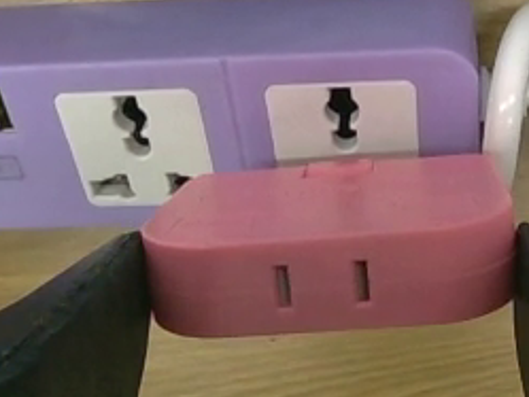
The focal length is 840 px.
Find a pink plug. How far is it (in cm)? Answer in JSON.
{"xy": [351, 243], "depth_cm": 13.5}
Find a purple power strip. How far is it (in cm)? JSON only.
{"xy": [64, 115], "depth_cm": 19.4}
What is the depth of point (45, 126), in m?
0.196
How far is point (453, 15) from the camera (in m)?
0.192
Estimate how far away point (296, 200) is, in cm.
15.5
